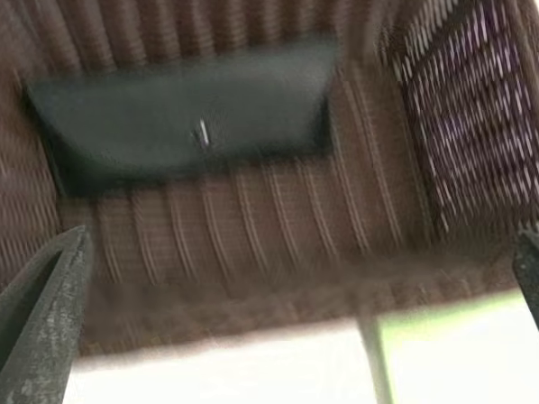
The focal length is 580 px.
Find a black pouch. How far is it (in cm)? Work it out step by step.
Position in the image: (151, 124)
Endpoints: (44, 142), (327, 99)
Apparent size = sqrt((327 - 44)^2 + (142 - 99)^2) = 286 px
Actual size: about 16.2 cm
Distance = focal length * actual size / apparent size = 580 * 16.2 / 286 = 32.9 cm
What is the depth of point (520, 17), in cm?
28.8
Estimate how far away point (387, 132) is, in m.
0.372
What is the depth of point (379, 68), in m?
0.381
